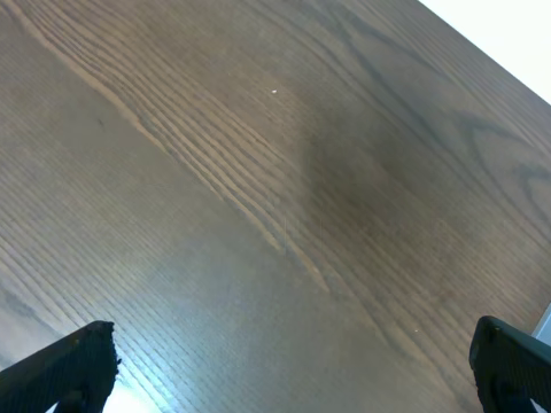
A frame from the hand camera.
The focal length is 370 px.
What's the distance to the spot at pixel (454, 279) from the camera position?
I'd say 15.1 in.
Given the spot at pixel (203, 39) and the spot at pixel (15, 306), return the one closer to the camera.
That would be the spot at pixel (15, 306).
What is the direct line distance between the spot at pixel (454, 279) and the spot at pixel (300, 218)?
About 6.8 in, straight-line.
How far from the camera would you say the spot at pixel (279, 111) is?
16.0 in from the camera.
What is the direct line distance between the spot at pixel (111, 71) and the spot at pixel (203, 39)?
Roughly 4.1 in.
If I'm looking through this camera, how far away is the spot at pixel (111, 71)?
15.8 in, roughly.
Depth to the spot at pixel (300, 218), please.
That's 15.1 in.
